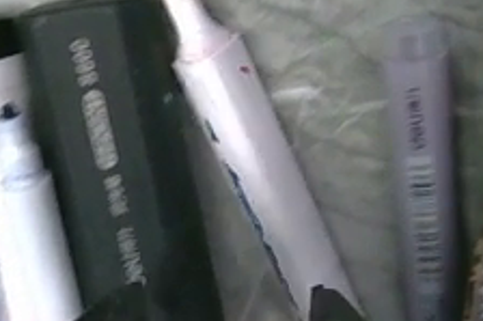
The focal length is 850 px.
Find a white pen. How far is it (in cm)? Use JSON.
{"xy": [216, 67], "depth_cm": 14.7}
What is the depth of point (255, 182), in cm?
15.4
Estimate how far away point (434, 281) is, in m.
0.164
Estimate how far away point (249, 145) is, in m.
0.151
